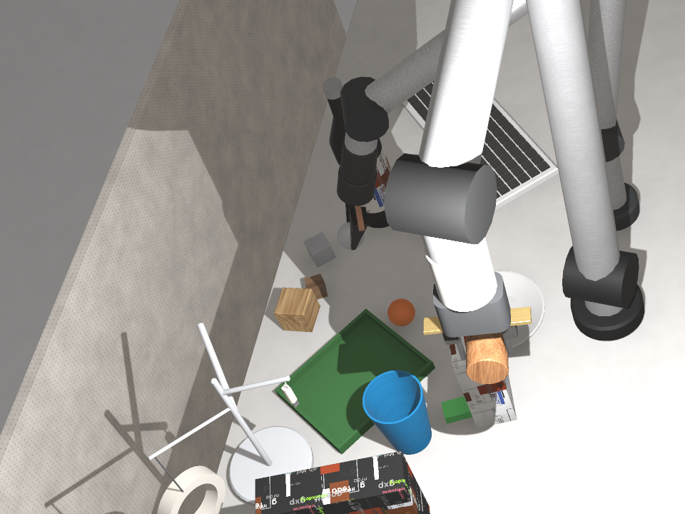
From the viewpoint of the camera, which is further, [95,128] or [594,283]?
[95,128]

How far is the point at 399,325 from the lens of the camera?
1.957 m

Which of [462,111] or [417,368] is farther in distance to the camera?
[417,368]

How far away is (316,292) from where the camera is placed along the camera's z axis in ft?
6.700

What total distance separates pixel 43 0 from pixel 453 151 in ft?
10.114

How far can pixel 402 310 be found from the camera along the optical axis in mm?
1945

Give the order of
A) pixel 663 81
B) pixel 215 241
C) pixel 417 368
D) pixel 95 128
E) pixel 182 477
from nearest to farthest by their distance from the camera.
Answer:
pixel 182 477 < pixel 417 368 < pixel 663 81 < pixel 215 241 < pixel 95 128

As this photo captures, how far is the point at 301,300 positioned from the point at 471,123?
80.6 cm

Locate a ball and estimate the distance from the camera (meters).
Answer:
(401, 312), 1.944 meters

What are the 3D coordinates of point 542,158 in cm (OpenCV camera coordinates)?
(32.8, -16.2, 208.5)

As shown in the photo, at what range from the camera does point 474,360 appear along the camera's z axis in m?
1.433

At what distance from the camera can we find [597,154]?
1.607m

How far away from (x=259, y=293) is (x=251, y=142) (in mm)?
322

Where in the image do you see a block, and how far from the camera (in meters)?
(297, 309), 1.990 meters

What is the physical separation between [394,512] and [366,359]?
1.121 feet

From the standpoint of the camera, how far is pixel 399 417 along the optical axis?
185.9cm

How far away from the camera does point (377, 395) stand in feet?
5.938

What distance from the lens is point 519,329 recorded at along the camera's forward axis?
6.252 ft

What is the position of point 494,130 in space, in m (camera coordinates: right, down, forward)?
(0.256, -0.214, 2.153)
